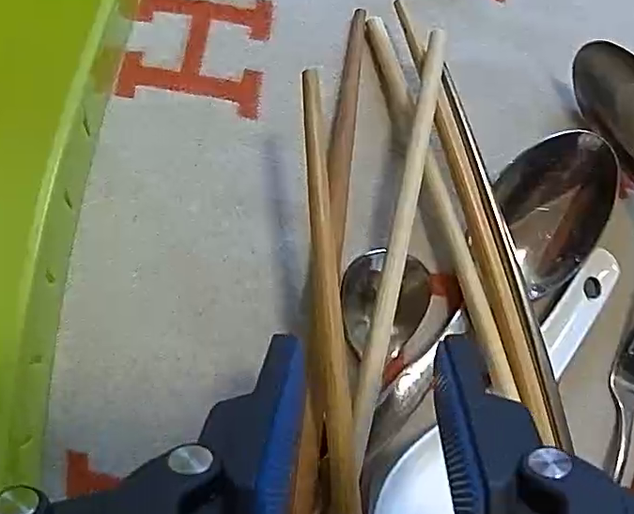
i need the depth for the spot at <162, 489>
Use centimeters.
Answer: 7.5 centimeters.
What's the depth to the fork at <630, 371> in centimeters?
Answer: 17.7 centimeters.
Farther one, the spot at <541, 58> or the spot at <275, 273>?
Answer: The spot at <541, 58>.
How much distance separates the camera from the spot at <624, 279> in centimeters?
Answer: 18.5 centimeters.
